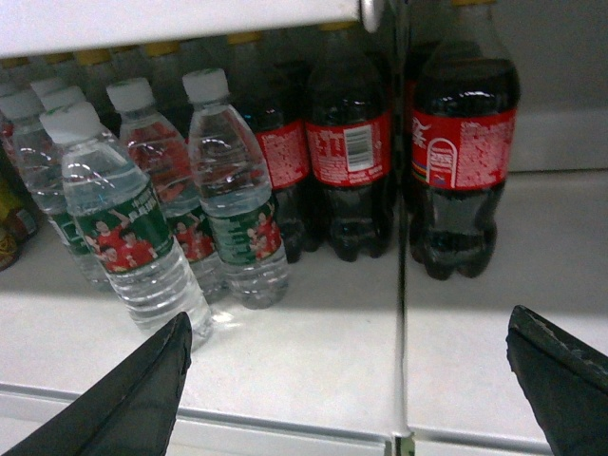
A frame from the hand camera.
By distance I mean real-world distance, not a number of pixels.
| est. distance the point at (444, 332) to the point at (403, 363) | 4.5 centimetres |
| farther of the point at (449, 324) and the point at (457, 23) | the point at (449, 324) |
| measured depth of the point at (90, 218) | 25.1 centimetres |
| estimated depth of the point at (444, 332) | 32.2 centimetres |
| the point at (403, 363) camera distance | 31.3 centimetres |
